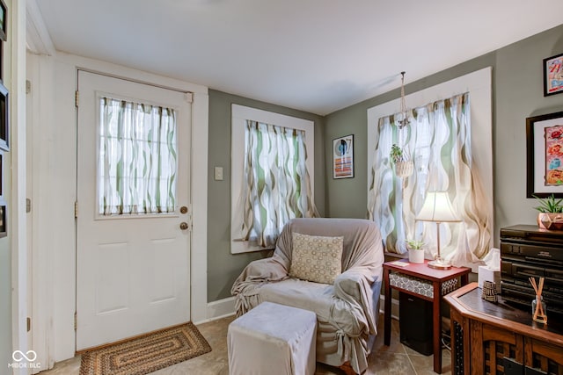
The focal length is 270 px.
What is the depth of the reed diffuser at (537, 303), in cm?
130.6
